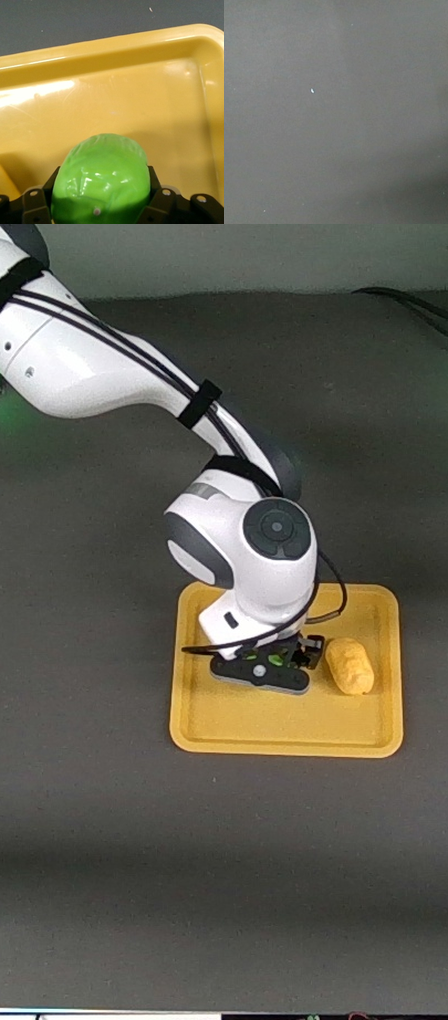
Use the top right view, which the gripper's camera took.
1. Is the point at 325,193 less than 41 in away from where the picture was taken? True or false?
True
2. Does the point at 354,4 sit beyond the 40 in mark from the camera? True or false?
False
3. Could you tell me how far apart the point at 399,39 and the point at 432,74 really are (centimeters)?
7.7 cm
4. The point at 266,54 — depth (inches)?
19.9 in
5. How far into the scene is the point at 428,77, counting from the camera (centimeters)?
50.9 cm
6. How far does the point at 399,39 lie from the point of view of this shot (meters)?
0.505 m
